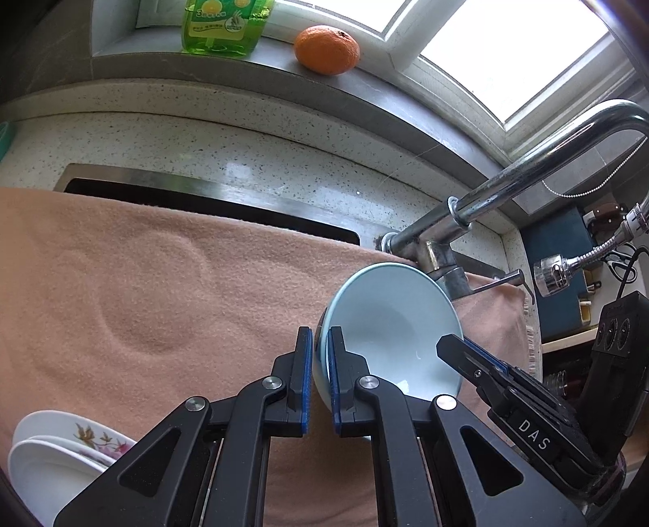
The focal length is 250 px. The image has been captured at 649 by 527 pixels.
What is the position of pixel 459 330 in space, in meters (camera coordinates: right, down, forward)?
(0.099, 0.044, 0.154)

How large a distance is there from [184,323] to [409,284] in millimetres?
150

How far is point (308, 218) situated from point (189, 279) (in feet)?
0.443

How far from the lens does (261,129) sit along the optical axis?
263 mm

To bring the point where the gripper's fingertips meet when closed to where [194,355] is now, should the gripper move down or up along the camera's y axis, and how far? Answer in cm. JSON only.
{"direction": "down", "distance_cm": 1.9}

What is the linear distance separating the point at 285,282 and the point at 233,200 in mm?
102

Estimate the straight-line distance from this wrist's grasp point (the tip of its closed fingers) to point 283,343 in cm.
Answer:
4.4

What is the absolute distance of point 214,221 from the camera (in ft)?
0.565

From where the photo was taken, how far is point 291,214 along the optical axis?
242mm

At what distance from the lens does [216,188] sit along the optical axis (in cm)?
21.8

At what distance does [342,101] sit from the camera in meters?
0.239

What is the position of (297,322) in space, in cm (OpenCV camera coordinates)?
(-1.6, 3.8, 17.2)

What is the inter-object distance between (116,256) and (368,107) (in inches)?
11.50

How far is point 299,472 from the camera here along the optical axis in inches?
5.16

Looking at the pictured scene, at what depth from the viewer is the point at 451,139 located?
1.015 feet

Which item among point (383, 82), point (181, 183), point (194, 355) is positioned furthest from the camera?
point (383, 82)

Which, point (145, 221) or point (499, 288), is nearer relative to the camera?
point (145, 221)

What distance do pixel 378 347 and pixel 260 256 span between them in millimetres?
106

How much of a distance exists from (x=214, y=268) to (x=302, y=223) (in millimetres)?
109

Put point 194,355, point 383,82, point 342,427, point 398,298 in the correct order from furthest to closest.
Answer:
point 383,82
point 398,298
point 194,355
point 342,427

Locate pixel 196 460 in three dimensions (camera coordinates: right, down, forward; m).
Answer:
(-0.033, 0.050, 0.045)

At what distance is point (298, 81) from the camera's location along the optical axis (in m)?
0.214

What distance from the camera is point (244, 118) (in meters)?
0.246

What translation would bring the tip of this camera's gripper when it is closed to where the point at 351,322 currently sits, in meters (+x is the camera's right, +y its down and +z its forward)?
(0.020, -0.002, 0.021)

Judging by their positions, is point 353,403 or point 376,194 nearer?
point 353,403

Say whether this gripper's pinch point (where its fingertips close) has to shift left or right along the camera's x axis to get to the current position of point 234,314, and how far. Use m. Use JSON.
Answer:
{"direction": "left", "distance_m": 0.057}

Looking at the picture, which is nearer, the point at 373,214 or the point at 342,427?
the point at 342,427
